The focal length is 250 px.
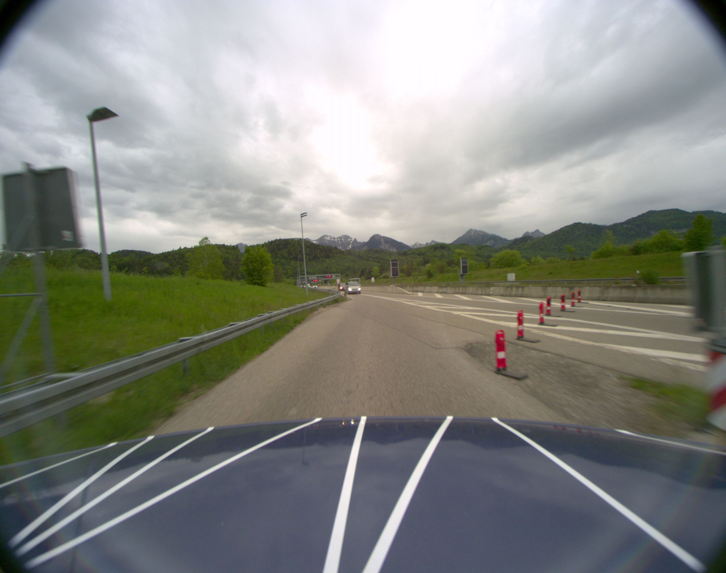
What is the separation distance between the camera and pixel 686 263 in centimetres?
2887

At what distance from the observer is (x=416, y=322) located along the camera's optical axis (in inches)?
402

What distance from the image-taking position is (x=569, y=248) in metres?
41.7

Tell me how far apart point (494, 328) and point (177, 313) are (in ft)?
35.4

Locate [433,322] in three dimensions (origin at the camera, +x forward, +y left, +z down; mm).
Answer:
(9977, -2708, 1293)

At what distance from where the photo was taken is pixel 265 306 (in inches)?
657

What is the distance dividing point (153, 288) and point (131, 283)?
1.03 m

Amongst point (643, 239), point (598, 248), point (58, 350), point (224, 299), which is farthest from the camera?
point (598, 248)

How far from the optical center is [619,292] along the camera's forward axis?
45.2 feet

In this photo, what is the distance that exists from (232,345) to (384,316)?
770 cm

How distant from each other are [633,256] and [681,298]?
36449 mm

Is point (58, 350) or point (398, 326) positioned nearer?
point (58, 350)

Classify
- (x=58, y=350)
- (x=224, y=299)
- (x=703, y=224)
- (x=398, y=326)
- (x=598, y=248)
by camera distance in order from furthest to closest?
(x=598, y=248), (x=703, y=224), (x=224, y=299), (x=398, y=326), (x=58, y=350)

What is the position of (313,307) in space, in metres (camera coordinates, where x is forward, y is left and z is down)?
(14.51, 2.88, 1.01)

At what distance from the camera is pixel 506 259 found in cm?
6312

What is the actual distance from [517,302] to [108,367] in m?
19.1

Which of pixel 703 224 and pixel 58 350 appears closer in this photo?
pixel 58 350

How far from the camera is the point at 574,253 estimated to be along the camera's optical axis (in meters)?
41.0

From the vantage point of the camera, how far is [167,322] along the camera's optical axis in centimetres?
802

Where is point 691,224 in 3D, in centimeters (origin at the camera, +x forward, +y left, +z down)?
(2771, -3553, -708)

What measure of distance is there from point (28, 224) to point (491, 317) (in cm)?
1216

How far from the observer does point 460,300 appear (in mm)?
19926
